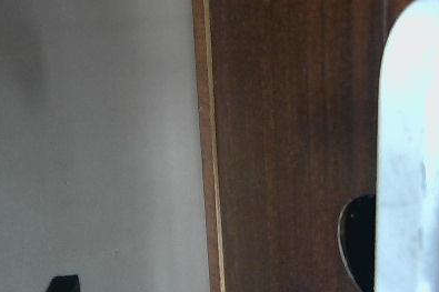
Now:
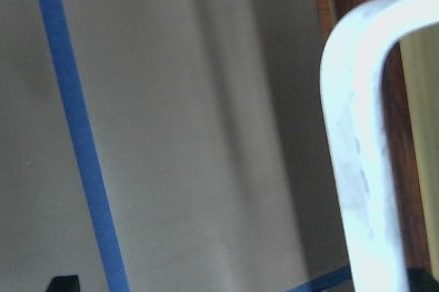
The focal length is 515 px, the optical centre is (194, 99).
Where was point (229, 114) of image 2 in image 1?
[67, 151]
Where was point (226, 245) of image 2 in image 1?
out of view
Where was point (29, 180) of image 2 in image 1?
out of view
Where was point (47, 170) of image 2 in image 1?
out of view
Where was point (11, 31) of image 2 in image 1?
out of view
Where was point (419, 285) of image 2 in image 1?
on the gripper
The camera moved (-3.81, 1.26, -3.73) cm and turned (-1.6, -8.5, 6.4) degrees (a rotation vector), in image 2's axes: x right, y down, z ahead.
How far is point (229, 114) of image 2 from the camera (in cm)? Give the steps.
Match in image 1: (67, 151)
Lens distortion: small
Without the rotation = (67, 151) rotated by (1.6, 8.5, -6.4) degrees = (151, 145)
Shift in x = 151 - 229 = -78 px
Pixels from centre = 151 - 194 = -43 px
Depth = (focal length × move right - pixels from centre × move ahead) / shift = (515 × (-3.81) - (-43) × (-3.73)) / (-78) = (-1962.15 - 160.39) / (-78) = -2122.54 / (-78) = 27.2 cm
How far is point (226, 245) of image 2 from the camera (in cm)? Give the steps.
Match in image 1: out of view, so can't triangulate
Depth by eye ≈ 28.2 cm
